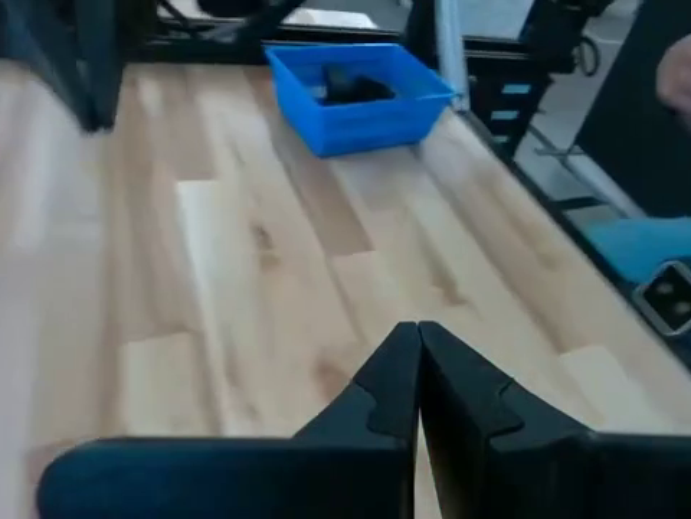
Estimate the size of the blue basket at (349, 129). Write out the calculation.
True size ≈ 16.5 cm
Edge pixels: (278, 102), (451, 97)
Size in the image = sqrt((451 - 278)^2 + (102 - 97)^2) = 173 px
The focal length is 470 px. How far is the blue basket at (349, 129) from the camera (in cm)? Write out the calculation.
Distance from the camera = focal length * true size / size in the image = 470 * 16.5 / 173 = 44.8 cm
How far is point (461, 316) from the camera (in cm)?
32.9
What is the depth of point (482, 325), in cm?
32.8
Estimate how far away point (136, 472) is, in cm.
3.5
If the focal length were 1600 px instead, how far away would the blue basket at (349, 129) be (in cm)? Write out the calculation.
Distance from the camera = focal length * true size / size in the image = 1600 * 16.5 / 173 = 152.6 cm
